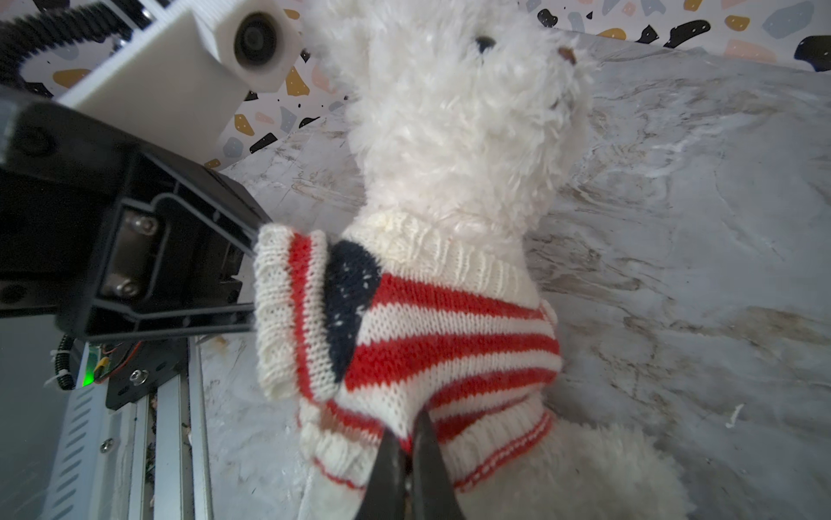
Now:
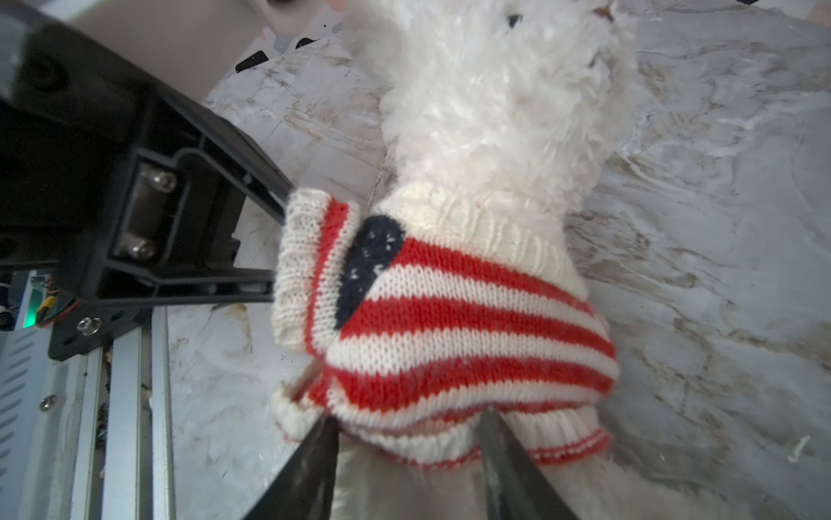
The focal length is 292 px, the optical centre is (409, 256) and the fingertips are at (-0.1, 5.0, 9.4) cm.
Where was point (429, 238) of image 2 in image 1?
[404, 272]
